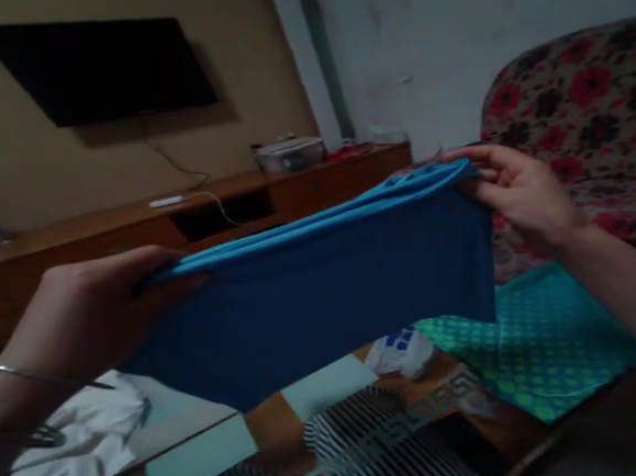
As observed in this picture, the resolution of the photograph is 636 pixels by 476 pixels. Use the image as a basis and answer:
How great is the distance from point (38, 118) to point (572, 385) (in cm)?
217.7

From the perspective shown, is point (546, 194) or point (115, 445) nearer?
point (546, 194)

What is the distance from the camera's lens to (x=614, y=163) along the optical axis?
1044mm

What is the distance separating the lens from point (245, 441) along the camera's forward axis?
15.88 inches

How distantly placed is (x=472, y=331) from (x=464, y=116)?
1.822m

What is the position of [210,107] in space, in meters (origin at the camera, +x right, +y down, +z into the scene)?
(-0.530, -0.884, 2.117)

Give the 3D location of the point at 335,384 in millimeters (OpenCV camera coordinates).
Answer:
(21, 260, 427)

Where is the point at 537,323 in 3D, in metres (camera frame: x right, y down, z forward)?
(0.324, 0.165, 0.440)

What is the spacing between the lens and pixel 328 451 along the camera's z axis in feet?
1.461

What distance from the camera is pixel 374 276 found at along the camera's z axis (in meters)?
0.291

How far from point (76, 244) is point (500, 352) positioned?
1.603 m

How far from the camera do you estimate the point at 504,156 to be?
0.264m

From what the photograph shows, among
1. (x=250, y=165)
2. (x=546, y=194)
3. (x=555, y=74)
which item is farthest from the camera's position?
(x=250, y=165)

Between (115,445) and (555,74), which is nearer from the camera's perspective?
(115,445)

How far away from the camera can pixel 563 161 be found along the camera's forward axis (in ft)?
3.881

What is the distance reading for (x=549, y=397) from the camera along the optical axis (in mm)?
317

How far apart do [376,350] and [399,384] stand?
11.5 cm

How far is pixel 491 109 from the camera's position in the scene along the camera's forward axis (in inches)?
56.17

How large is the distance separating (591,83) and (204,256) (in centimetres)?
142.3

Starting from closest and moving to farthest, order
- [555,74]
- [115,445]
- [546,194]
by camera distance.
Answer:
1. [546,194]
2. [115,445]
3. [555,74]

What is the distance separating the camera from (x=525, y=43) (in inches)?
60.11

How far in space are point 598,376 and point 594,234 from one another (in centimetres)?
27.1

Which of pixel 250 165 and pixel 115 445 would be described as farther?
pixel 250 165
